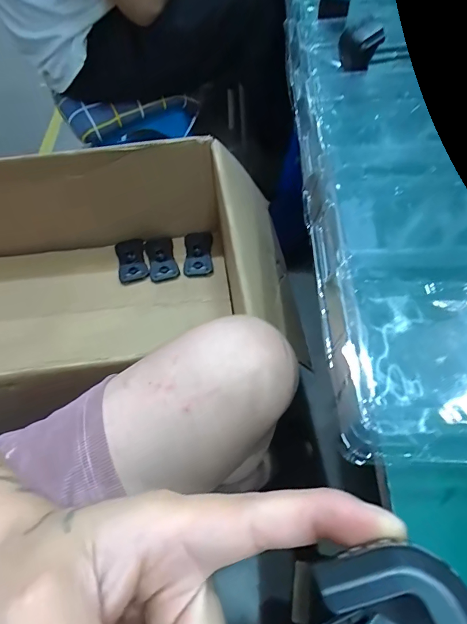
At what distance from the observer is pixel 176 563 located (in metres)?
0.127

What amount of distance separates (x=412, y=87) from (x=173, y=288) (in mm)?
536

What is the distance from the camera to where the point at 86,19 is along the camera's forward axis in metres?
0.787

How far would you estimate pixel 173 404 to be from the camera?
0.273 metres

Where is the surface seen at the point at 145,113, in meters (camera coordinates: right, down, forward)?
(-0.217, -0.486, 0.929)

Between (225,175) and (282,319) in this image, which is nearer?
(282,319)

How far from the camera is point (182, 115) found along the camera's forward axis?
3.326ft

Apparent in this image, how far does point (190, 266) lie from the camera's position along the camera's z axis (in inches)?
30.99

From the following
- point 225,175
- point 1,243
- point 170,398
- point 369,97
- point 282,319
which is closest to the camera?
point 170,398

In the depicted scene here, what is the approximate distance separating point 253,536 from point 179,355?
0.183 meters

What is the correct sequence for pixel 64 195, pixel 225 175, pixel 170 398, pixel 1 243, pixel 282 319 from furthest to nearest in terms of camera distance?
pixel 1 243 → pixel 64 195 → pixel 225 175 → pixel 282 319 → pixel 170 398

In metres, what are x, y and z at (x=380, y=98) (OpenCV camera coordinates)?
(0.136, -0.197, 0.356)

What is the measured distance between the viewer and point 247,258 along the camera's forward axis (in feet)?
1.781

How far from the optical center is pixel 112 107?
89.4cm

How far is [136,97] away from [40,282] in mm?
467

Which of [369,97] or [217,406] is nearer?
[217,406]

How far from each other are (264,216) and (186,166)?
0.169 m

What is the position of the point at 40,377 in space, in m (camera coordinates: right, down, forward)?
(-0.226, 0.076, 0.443)

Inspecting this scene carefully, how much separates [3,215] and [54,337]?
0.262 m

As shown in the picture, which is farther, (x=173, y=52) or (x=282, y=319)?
(x=173, y=52)

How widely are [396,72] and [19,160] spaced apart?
56.7cm

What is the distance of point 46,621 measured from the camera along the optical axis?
0.108 meters

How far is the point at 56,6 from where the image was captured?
757 mm
